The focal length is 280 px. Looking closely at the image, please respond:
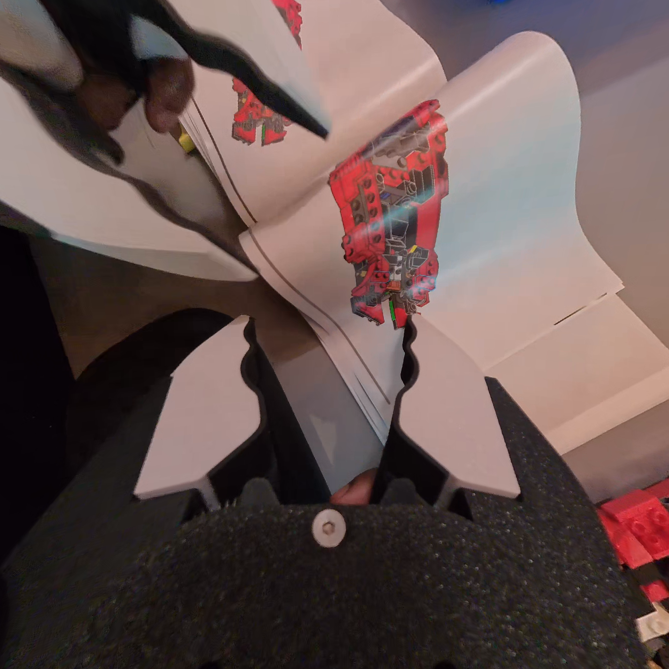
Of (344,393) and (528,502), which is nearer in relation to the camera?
(528,502)

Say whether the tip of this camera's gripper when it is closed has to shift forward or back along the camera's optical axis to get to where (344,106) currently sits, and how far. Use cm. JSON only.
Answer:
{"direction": "forward", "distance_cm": 2.0}

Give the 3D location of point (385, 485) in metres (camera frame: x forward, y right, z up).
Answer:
(0.104, 0.019, -0.056)

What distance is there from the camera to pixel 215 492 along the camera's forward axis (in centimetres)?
6.4

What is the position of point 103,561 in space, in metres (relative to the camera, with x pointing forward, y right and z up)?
(0.049, -0.040, -0.040)

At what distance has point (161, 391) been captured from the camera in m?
0.083

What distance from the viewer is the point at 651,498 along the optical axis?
0.106 meters

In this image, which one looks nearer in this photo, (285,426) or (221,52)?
(221,52)

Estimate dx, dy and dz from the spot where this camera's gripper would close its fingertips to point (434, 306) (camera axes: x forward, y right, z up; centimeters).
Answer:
(0.0, 5.3, 0.5)

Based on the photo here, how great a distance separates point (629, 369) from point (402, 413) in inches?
4.90

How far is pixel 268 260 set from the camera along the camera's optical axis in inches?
4.44

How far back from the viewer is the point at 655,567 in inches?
3.85

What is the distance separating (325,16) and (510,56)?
0.143m

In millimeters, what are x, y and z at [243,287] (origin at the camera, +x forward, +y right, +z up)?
(167, -54, 28)

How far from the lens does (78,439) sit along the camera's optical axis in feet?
0.508

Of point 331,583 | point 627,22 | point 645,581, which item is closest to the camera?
point 331,583

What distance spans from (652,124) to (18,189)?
24.9cm

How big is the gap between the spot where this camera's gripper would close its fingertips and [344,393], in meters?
0.042

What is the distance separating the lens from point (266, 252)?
0.112 metres

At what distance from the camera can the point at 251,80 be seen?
83 mm

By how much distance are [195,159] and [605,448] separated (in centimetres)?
27.3

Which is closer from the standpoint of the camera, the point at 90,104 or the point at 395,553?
the point at 395,553

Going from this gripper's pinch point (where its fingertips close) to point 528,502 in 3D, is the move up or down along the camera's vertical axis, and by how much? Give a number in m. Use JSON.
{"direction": "down", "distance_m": 0.044}

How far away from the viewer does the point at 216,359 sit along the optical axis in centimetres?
9.5

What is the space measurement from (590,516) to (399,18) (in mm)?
247

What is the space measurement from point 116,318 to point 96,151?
11.3 cm

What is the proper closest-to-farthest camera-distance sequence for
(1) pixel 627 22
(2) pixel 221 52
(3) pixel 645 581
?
1. (2) pixel 221 52
2. (3) pixel 645 581
3. (1) pixel 627 22
